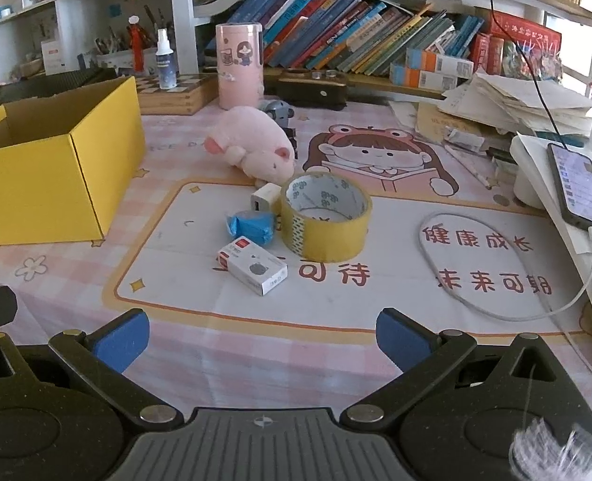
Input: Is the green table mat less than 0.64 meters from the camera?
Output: I'd need a view that shows the green table mat, and this one doesn't.
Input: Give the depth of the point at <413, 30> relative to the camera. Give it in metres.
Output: The depth is 0.635 meters.
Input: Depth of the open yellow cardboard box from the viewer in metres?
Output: The camera is 0.258 meters from the open yellow cardboard box.
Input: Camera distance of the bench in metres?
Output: I don't see any bench in this image.
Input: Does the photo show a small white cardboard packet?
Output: Yep.
